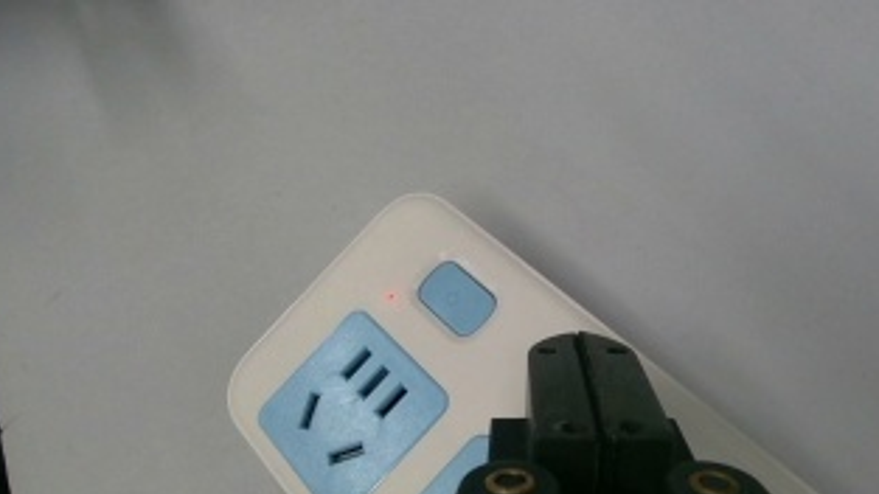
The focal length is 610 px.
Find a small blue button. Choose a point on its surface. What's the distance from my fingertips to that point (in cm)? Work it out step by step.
Where the fingertips would meet: at (561, 372), depth ≈ 11.2 cm
Small blue button: at (459, 298), depth ≈ 13.1 cm
Forward = object depth - fingertip depth = 13.1 - 11.2 = 1.9 cm
Right of the fingertips ≈ -2.0 cm
Down from the fingertips ≈ -1.5 cm
Total distance = √(forward² + right² + down²) = √(1.9² + (-2.0)² + (-1.5)²) = 3.1 cm
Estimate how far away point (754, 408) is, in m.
0.134
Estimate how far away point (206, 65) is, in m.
0.229
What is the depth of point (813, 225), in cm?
14.3
